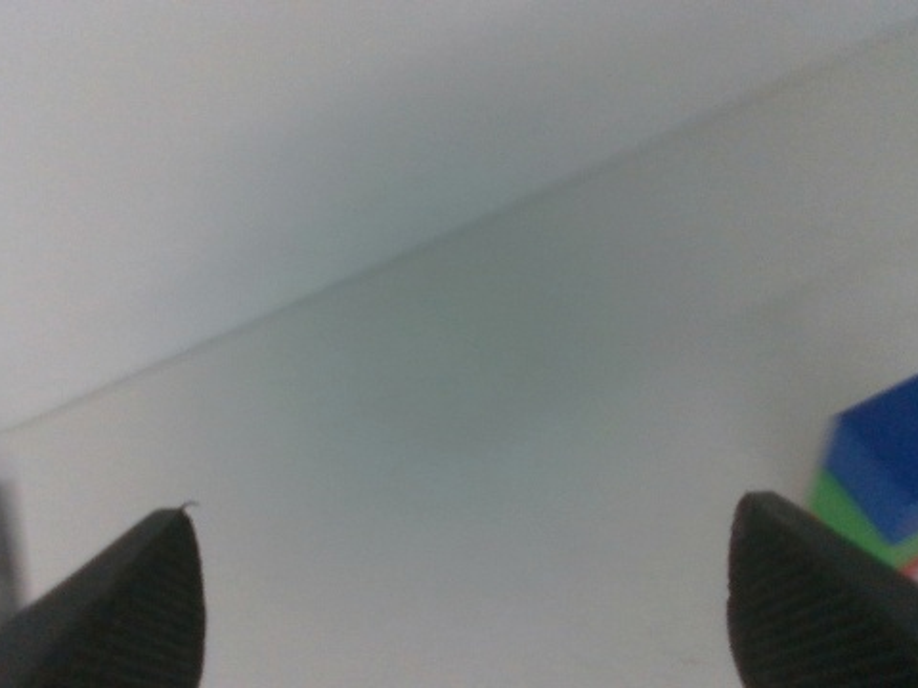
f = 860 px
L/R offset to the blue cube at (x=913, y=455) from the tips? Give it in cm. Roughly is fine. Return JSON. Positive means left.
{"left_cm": -20}
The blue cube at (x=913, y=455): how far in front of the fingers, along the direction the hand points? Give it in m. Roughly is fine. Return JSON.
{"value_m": 0.22}
